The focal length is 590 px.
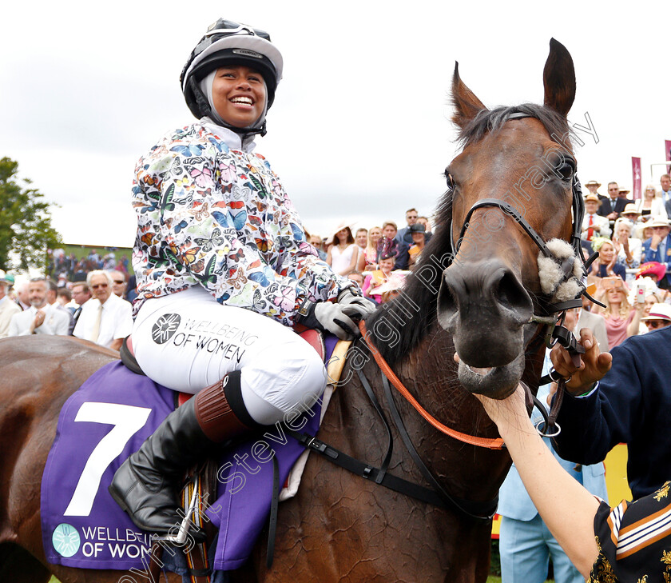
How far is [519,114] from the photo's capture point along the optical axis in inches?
80.1

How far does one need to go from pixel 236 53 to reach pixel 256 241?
2.89 feet

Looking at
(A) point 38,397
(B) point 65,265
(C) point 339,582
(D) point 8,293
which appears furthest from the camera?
(B) point 65,265

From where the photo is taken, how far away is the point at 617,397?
2055mm

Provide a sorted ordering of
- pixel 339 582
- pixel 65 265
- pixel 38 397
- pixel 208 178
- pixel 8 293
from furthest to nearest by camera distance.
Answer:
pixel 65 265 > pixel 8 293 > pixel 38 397 > pixel 208 178 > pixel 339 582

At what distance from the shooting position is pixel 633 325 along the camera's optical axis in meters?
6.27

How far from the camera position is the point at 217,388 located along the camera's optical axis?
2.17m

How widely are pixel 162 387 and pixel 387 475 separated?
1.04 metres

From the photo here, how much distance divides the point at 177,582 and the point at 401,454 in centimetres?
100

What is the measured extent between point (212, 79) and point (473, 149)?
1.39 meters

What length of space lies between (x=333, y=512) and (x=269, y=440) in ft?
1.14

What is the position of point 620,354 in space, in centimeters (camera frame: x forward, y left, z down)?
(216, -103, 23)

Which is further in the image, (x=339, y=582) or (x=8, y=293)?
(x=8, y=293)

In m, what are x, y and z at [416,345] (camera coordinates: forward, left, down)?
(2.23, -0.30, 0.20)

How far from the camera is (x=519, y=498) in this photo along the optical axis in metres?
3.81

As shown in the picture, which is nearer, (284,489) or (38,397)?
(284,489)

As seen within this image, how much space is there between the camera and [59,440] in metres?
2.58

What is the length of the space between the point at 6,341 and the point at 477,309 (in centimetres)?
286

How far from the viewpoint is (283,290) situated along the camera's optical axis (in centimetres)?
242

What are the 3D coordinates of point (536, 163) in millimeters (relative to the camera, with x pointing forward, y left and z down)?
(1871, -633, -403)

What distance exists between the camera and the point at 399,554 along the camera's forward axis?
197 cm

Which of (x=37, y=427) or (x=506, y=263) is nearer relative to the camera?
(x=506, y=263)

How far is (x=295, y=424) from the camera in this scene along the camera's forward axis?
2207 mm
